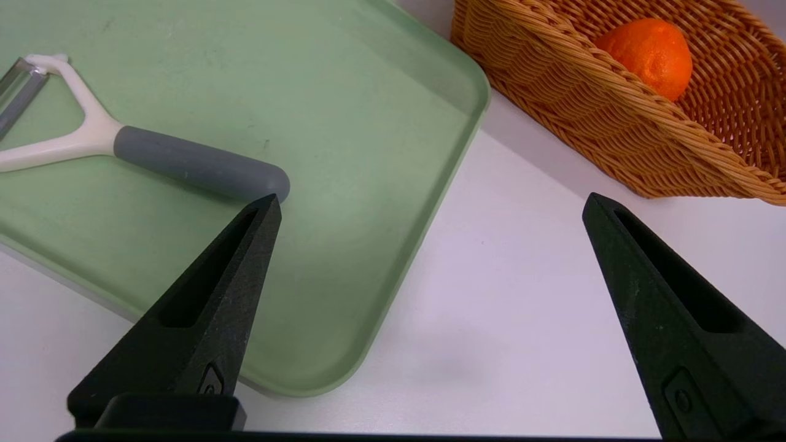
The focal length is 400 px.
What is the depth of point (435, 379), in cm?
22.4
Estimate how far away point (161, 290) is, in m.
0.19
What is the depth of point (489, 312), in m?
0.25
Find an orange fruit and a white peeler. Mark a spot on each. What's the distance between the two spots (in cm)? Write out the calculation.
Orange fruit: pixel (645, 43), depth ≈ 27.5 cm
White peeler: pixel (225, 172), depth ≈ 20.2 cm
Offset across the image ≈ 27.9 cm
Depth offset = 27.5 - 20.2 = 7.3 cm
Total distance = √(offset across the image² + depth offset²) = √(27.9² + 7.3²) = 28.8 cm
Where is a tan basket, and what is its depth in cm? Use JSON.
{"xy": [694, 146], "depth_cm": 24.7}
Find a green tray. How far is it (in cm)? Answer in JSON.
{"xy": [317, 85], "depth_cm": 26.4}
